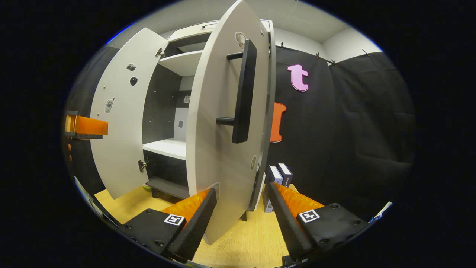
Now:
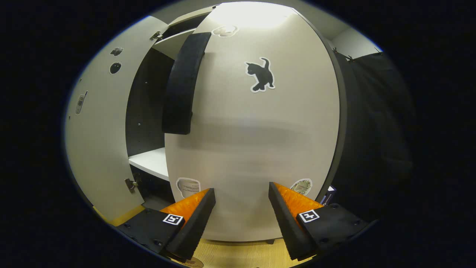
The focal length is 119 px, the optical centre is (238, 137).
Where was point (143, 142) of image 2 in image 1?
[152, 134]
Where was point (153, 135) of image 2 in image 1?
[159, 129]
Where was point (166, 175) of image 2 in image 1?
[171, 152]
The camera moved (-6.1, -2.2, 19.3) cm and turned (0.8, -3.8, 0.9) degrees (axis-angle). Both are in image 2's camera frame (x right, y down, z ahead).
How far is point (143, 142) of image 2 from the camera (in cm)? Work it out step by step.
Same point in image 1: (152, 134)
Lens distortion: too large to triangulate
Estimated depth ~ 33.1 cm
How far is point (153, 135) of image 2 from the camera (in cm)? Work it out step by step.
Same point in image 1: (159, 129)
Lens distortion: too large to triangulate
Estimated depth ~ 37.9 cm
